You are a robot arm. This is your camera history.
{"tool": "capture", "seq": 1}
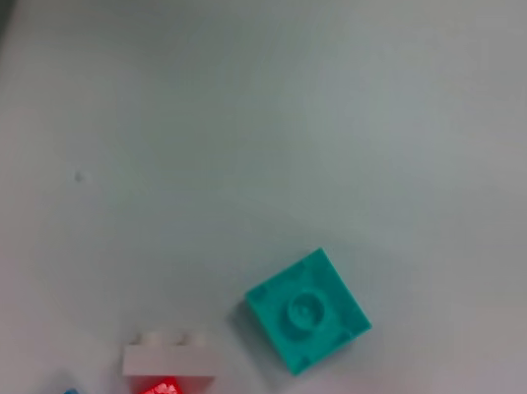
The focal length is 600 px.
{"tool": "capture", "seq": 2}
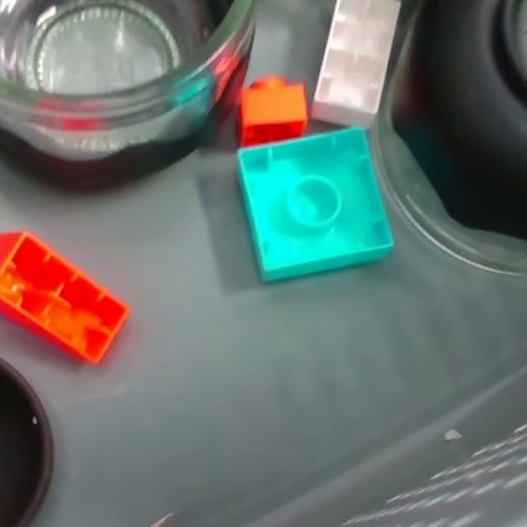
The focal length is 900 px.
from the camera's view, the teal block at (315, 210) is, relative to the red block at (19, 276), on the right.
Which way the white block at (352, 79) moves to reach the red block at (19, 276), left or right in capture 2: left.
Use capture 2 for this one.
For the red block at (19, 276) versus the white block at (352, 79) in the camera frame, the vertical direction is down.
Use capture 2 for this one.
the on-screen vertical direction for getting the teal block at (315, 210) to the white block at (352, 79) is up
